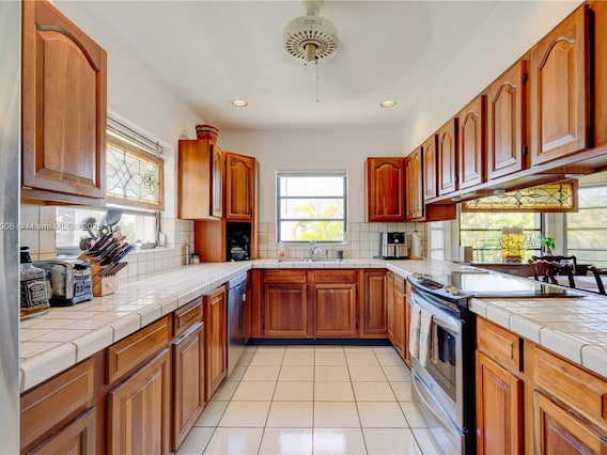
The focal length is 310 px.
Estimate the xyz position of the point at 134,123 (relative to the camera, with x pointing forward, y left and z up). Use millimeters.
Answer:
(2311, 1234, 760)

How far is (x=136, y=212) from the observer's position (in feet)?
8.60

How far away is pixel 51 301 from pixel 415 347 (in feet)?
6.49

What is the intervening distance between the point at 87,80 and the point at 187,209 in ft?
5.72

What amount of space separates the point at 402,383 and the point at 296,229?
219 centimetres

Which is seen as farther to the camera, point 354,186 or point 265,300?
point 354,186

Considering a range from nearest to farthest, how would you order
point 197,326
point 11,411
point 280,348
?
point 11,411
point 197,326
point 280,348

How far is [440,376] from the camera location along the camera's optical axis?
1748mm

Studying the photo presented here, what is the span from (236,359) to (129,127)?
2.04 meters

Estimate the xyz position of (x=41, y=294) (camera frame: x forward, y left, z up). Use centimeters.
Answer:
(120, 99, -25)

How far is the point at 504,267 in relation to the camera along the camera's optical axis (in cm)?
248

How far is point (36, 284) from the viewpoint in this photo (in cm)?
118

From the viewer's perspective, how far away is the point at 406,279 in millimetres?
2555

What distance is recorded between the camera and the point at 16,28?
0.59m

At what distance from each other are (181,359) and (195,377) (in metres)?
0.27

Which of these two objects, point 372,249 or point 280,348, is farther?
point 372,249

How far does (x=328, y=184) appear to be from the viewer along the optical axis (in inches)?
161

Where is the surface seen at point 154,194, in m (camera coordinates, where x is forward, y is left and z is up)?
(2.86, 1.34, 0.29)

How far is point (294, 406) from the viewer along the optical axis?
217 centimetres

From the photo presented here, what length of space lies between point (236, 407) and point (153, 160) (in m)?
2.14

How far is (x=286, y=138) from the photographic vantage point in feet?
13.3

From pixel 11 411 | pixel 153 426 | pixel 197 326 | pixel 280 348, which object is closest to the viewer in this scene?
pixel 11 411
